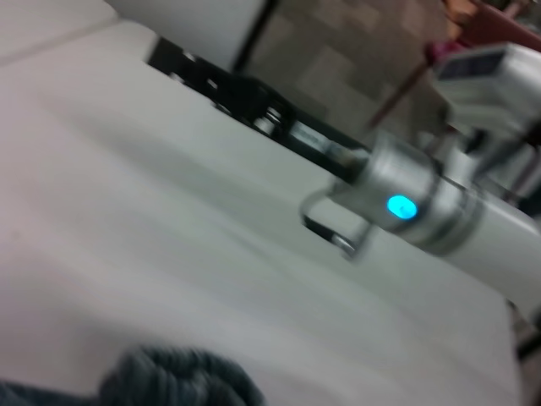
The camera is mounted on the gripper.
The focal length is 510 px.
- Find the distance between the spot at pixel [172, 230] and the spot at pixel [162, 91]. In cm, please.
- About 20.8cm.
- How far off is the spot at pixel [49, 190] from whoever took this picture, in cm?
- About 39.0cm.
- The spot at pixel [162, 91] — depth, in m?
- About 0.564m.
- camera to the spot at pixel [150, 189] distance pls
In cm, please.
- About 44.3cm.
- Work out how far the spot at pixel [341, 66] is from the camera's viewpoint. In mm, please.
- About 2682mm.
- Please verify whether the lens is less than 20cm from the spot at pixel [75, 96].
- No.
